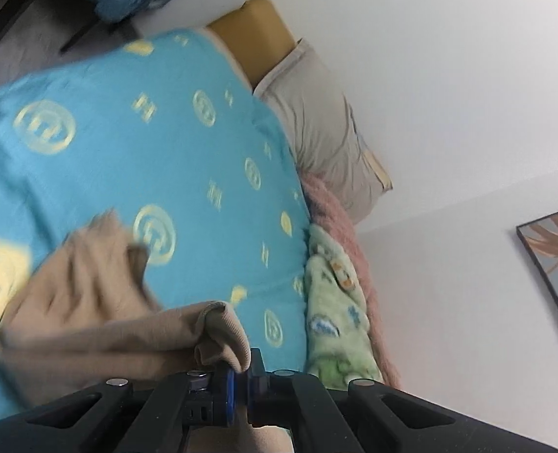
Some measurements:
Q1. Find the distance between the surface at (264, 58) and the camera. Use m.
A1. 1.112 meters

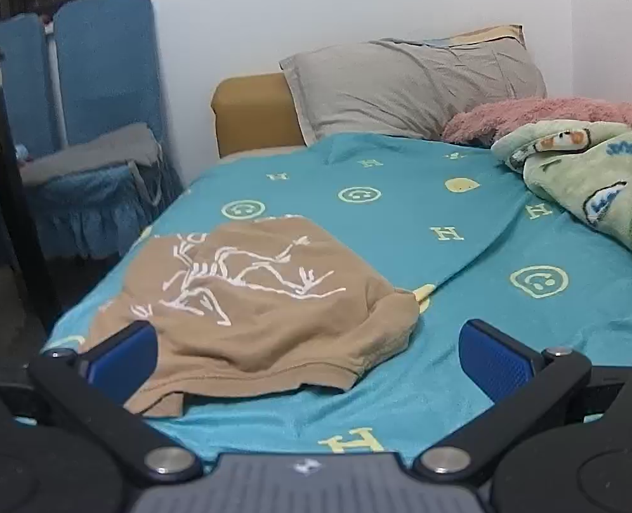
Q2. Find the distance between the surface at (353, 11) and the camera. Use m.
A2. 1.215 meters

